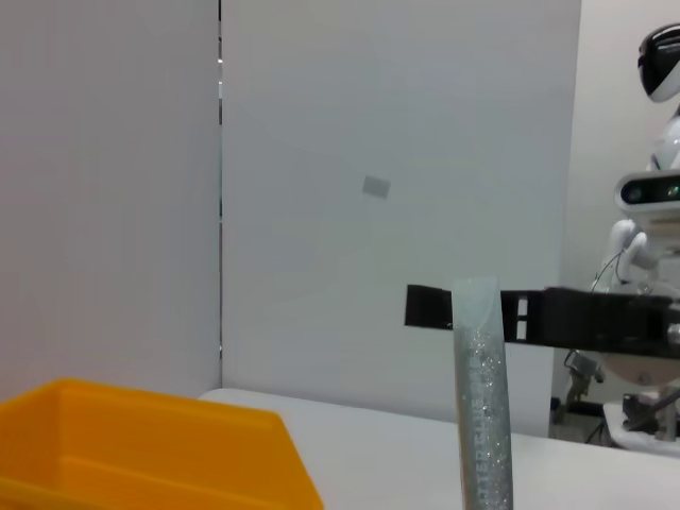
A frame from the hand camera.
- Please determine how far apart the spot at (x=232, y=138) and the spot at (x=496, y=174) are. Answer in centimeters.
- 31.8cm
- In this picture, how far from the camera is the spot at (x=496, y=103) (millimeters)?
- 688mm
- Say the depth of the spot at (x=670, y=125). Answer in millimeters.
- 1811mm
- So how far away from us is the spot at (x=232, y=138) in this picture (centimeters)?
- 79.0cm
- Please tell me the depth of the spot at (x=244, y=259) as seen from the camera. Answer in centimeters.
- 80.8cm
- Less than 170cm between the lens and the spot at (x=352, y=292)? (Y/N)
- Y
